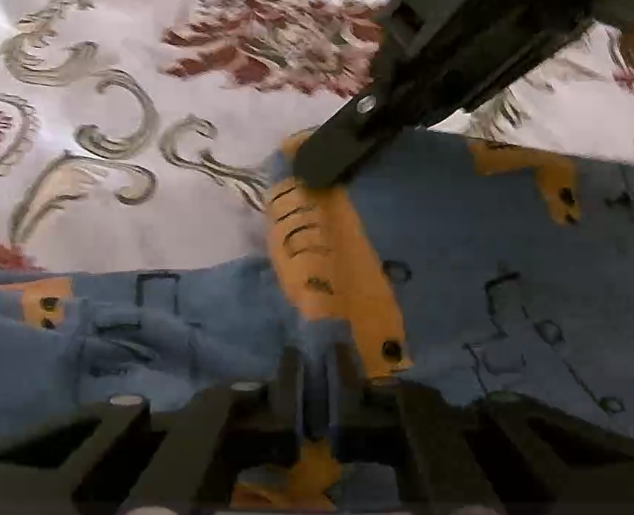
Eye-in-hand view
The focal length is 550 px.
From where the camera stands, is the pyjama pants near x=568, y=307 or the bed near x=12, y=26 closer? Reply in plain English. That would be the pyjama pants.
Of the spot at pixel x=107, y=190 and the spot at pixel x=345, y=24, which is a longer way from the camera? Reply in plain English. The spot at pixel x=345, y=24 is the farther one.
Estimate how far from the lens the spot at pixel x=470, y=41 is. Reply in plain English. Maybe 15.3 cm.
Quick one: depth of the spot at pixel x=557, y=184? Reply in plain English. Maybe 22.1 cm.
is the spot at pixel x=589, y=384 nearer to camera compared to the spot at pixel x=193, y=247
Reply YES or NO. YES
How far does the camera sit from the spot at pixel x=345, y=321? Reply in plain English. 16.8 cm, roughly.
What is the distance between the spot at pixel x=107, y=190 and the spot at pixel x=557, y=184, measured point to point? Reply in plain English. 19.8 cm or so.
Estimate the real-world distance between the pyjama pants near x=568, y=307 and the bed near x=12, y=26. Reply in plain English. The distance is about 38.2 cm.
